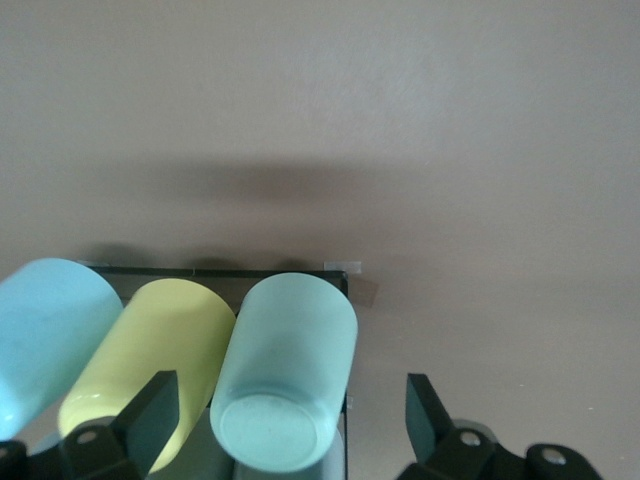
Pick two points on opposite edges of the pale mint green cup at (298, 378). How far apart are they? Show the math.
True span ≈ 6.3 cm
Edges: (220, 372), (347, 383)
Span in the image = √((347 − 220)² + (383 − 372)²) = 127 px
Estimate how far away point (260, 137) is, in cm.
29.5
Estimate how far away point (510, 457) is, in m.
0.105
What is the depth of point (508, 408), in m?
0.354
